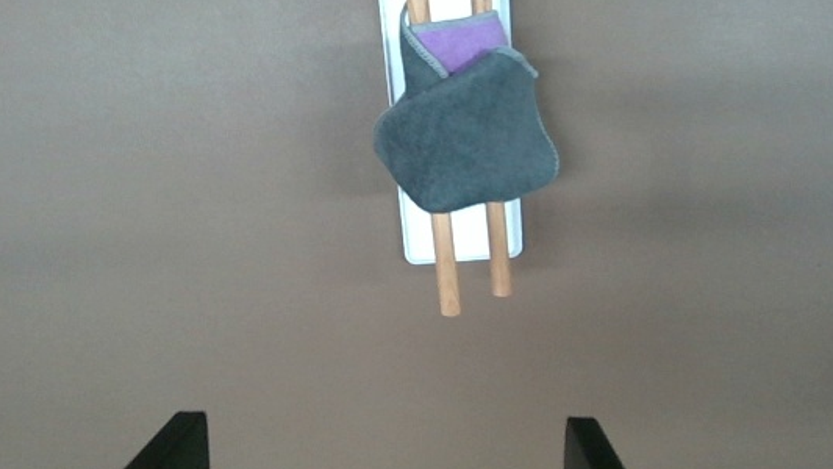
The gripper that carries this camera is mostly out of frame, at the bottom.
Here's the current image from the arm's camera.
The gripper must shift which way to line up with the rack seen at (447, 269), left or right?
right
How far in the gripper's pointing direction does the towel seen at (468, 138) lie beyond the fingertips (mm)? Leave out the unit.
241
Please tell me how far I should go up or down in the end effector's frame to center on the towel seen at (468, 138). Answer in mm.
96 up
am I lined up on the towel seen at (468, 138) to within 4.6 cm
No
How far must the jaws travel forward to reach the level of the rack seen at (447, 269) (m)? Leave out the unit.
0.263
